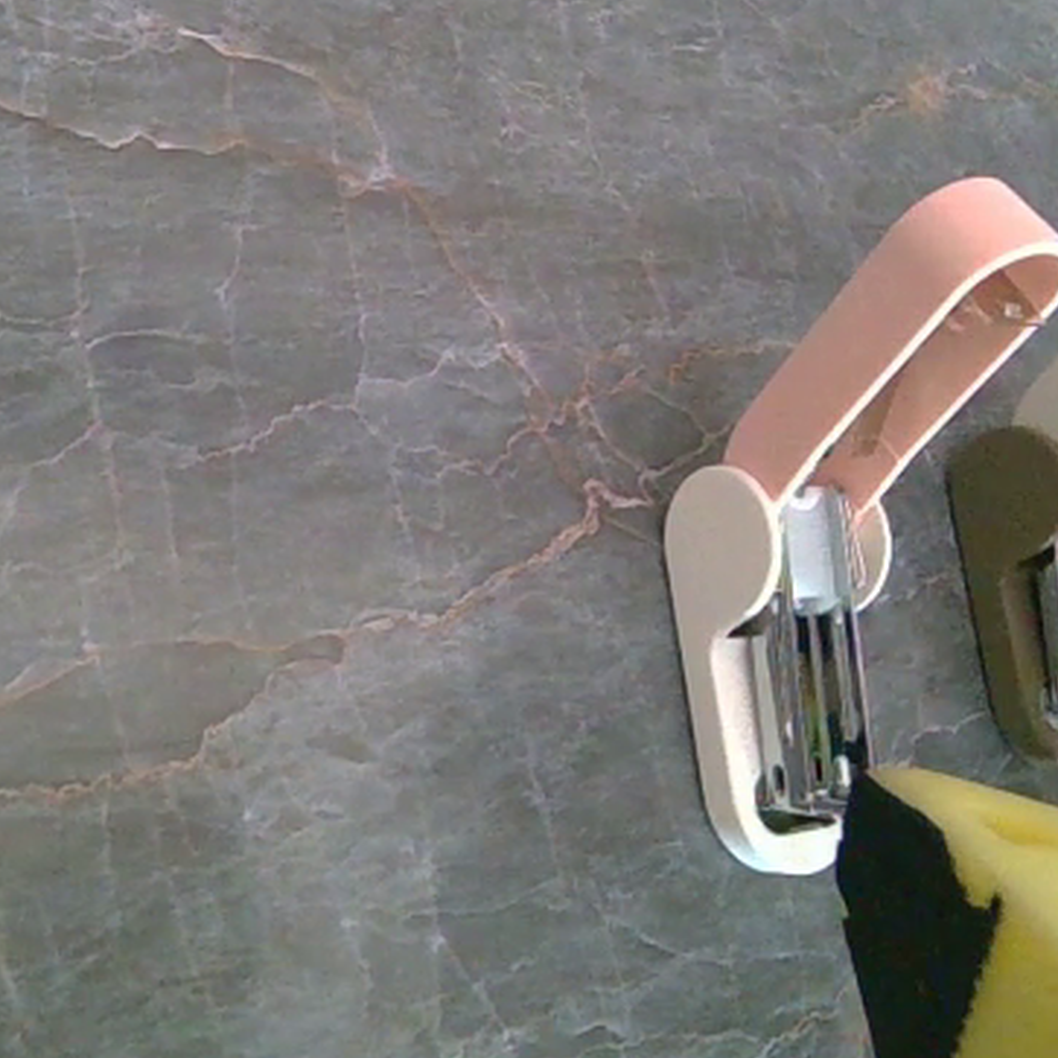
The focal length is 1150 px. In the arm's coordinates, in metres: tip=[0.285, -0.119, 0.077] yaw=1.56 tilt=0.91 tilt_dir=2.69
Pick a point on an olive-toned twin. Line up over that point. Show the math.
Olive-toned twin: pixel (1024, 587)
Where the gripper would land: (154, 830)
Offset right in the image ≈ 0.169 m
Offset up in the image ≈ 0.044 m
Image right, in the arm's axes = (cos(yaw), sin(yaw)) = (cos(1.56), sin(1.56)) = (0.011, 1.000)
Image up, in the arm's axes = (-sin(yaw), cos(yaw)) = (-1.000, 0.011)
Move = offset right * image right + offset up * image up = 0.169 * (0.011, 1.000) + 0.044 * (-1.000, 0.011) = (-0.042, 0.169) m
Goal = tip + move = (0.285, -0.119) + (-0.042, 0.169) = (0.243, 0.050) m
Length of the move = sqrt((-0.042)^2 + 0.169^2) = 0.174 m
Lined up already (within 0.02 m)? 0.174 >= 0.02, so no
